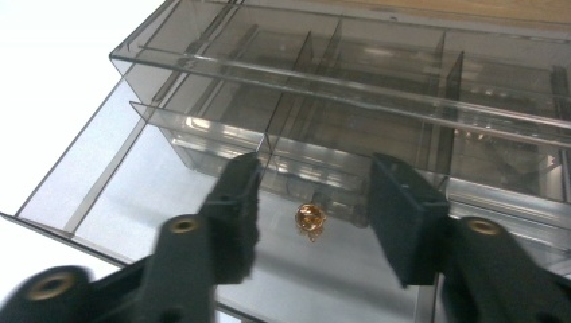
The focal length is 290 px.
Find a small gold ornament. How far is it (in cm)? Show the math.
Position in the image: (310, 216)
Endpoints: (296, 211), (323, 230)
Size in the image = sqrt((323 - 296)**2 + (230 - 211)**2) = 33 px
True size ~ 1.3 cm
Depth = focal length * true size / size in the image = 290 * 1.3 / 33 = 11.4 cm
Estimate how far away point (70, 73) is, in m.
0.304
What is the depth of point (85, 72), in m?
0.303
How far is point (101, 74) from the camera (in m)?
0.298
